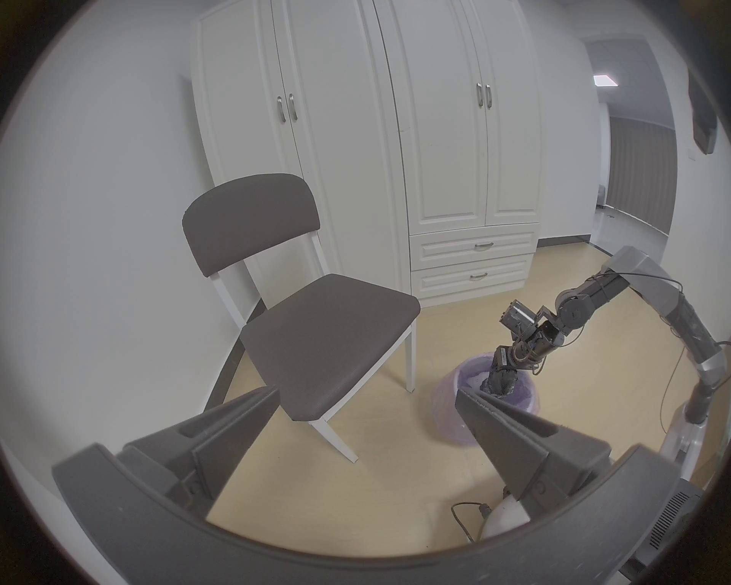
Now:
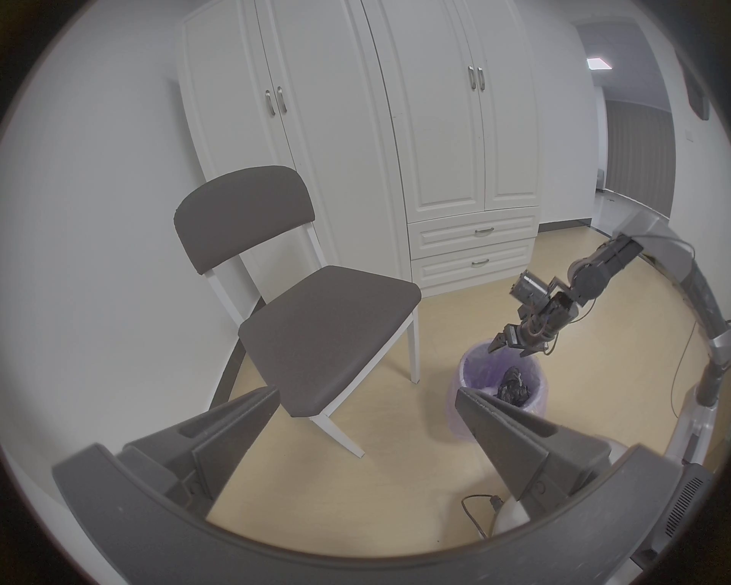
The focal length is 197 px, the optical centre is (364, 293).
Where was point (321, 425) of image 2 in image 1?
[319, 429]
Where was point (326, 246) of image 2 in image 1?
[329, 254]
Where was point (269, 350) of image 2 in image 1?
[271, 354]
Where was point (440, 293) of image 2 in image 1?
[438, 304]
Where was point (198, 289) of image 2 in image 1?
[200, 291]
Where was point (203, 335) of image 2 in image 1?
[202, 335]
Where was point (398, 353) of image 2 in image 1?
[395, 362]
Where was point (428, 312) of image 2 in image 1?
[426, 323]
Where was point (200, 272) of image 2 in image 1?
[206, 275]
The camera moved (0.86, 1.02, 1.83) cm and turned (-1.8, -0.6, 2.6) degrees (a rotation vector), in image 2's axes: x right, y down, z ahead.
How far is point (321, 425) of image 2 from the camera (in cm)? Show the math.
Same point in image 1: (319, 429)
Lens distortion: too large to triangulate
Depth by eye ≈ 33.9 cm
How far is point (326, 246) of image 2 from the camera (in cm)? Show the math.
Same point in image 1: (329, 254)
Lens distortion: small
With the camera's turn undone = (329, 254) rotated by (1.8, 0.6, -2.6) degrees = (329, 249)
Parallax in x = 329 - 326 = 3 px, too small to triangulate
Depth by eye ≈ 86.8 cm
